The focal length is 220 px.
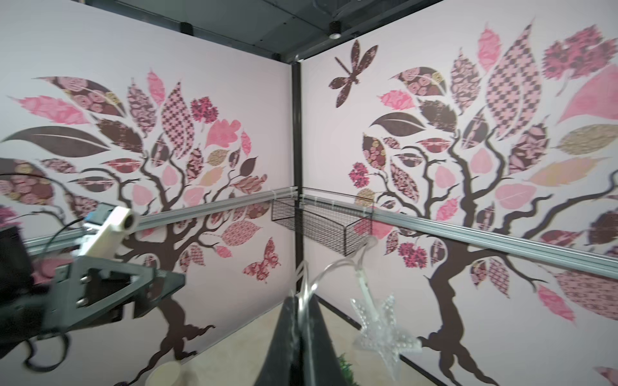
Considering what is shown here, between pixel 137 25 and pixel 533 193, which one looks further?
pixel 137 25

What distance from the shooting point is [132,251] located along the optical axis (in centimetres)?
61.0

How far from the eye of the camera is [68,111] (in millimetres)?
497

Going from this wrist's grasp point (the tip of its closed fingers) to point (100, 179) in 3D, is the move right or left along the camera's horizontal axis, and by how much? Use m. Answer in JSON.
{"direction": "left", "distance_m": 0.508}

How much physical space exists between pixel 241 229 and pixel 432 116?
0.71m

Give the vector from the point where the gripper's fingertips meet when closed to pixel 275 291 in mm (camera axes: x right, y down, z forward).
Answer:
(-116, 394, 880)

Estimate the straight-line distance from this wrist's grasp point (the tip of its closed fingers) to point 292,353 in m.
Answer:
0.03

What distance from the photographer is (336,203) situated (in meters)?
0.83

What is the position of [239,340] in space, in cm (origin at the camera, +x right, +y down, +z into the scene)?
(-21.6, 50.6, 75.8)

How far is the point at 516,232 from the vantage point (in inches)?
19.41

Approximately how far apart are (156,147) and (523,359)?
1.06m

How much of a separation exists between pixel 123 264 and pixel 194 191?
476 mm

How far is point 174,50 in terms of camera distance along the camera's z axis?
622 millimetres

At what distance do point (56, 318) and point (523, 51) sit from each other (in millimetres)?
861

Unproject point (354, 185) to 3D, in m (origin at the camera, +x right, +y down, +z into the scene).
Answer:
(0.193, -0.003, 0.783)

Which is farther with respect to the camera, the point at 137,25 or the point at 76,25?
the point at 137,25

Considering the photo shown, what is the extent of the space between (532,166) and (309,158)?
65.5cm

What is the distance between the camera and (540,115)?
1.445ft

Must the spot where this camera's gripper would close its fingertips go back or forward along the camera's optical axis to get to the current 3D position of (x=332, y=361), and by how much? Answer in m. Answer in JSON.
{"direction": "back", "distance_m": 0.034}

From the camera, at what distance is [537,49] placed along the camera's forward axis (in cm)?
43.0

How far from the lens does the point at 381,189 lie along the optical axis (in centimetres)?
71.0

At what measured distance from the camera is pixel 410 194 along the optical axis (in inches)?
25.45

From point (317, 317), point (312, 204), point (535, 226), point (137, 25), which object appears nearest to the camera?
point (317, 317)

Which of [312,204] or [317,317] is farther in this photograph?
[312,204]

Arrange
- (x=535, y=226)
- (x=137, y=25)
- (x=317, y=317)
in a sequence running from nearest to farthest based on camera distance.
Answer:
(x=317, y=317)
(x=535, y=226)
(x=137, y=25)

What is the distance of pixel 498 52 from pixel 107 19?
909 mm

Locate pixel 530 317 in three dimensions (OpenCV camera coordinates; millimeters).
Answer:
(528, 282, 497)
